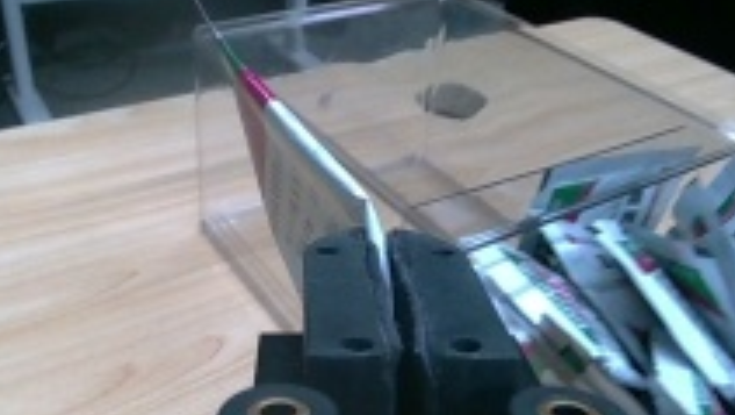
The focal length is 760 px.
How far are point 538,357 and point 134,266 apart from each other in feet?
0.736

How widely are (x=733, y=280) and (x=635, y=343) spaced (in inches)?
1.96

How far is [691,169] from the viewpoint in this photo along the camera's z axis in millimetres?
292

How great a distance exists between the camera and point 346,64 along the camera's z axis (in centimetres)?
40.3

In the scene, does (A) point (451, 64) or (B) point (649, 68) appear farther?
(B) point (649, 68)

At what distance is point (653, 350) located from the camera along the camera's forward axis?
23.4 cm

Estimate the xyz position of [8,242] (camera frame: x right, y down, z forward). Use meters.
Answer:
(-0.186, 0.018, 0.377)

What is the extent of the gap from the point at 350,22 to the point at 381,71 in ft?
0.137

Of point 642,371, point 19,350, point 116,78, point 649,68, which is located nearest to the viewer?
point 642,371

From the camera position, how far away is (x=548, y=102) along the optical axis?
0.386 m

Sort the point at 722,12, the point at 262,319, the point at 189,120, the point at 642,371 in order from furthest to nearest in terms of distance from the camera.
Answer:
the point at 722,12, the point at 189,120, the point at 262,319, the point at 642,371

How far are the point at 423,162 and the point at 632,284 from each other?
0.777ft

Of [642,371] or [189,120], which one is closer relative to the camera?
[642,371]

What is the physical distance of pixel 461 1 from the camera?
1.363 feet

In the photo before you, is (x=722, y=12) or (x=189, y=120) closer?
(x=189, y=120)

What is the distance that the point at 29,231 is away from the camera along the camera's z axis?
1.265ft

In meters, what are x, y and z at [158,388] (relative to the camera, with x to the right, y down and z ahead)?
(-0.088, 0.077, 0.309)

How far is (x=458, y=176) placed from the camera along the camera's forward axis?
0.461 m

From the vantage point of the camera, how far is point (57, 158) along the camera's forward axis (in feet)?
1.466

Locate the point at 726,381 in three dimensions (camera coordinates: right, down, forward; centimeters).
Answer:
(10.3, 5.0, 22.4)

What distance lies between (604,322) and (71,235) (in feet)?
0.888

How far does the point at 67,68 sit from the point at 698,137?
1.839 meters

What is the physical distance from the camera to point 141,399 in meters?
0.304
